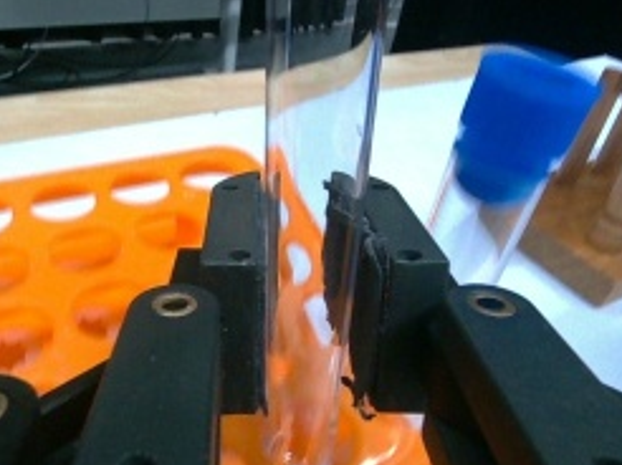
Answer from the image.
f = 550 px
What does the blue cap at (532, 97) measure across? 1.4 cm
